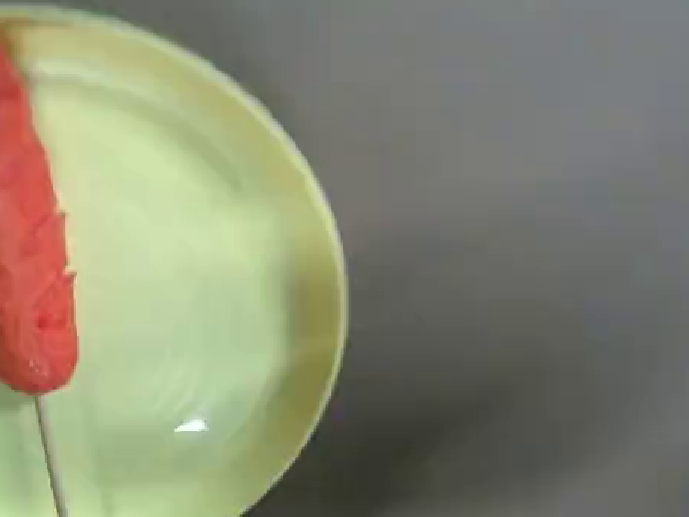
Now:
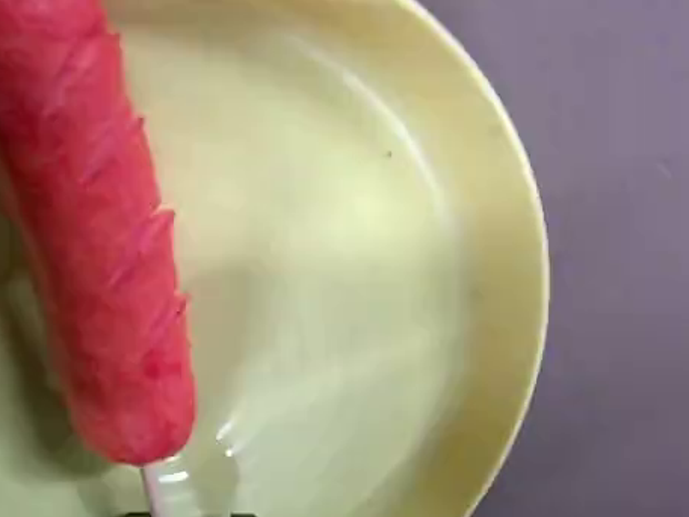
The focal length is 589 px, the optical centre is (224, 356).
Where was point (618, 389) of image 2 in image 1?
[456, 339]
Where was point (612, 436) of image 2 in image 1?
[456, 377]
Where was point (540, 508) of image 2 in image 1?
[402, 437]
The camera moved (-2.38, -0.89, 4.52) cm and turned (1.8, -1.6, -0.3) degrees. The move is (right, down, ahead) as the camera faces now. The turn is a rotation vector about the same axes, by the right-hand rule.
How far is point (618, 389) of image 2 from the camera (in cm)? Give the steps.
Match in image 1: (456, 339)
Lens distortion: small
Without the rotation = (456, 339) rotated by (-1.8, 1.6, 0.3) degrees = (475, 359)
Shift in x = 475 - 618 = -143 px
Pixels from centre = 475 - 224 = 251 px
Depth = (focal length * move right - pixels from centre * move ahead) / shift = (589 * (-2.38) - 251 * 4.52) / (-143) = (-1401.82 - 1134.52) / (-143) = -2536.34 / (-143) = 17.7 cm
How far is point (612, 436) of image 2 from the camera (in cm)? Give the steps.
Match in image 1: (456, 377)
Lens distortion: small
Without the rotation = (456, 377) rotated by (-1.8, 1.6, 0.3) degrees = (475, 397)
Shift in x = 475 - 612 = -137 px
Pixels from centre = 475 - 224 = 251 px
Depth = (focal length * move right - pixels from centre * move ahead) / shift = (589 * (-2.38) - 251 * 4.52) / (-137) = (-1401.82 - 1134.52) / (-137) = -2536.34 / (-137) = 18.5 cm
